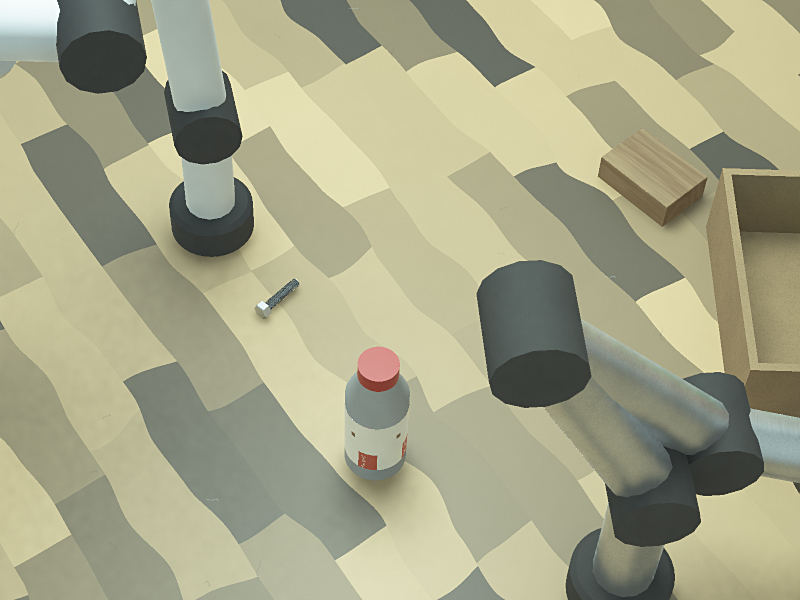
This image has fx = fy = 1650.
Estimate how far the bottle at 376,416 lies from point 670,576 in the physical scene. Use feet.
0.8 ft
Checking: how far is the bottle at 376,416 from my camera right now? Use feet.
3.9 ft
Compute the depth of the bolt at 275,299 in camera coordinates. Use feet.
4.4 ft
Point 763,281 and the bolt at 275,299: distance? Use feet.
1.3 ft
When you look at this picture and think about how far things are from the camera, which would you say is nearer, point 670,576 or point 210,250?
Point 670,576
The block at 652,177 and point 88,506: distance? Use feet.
1.8 ft
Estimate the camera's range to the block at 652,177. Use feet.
4.6 ft
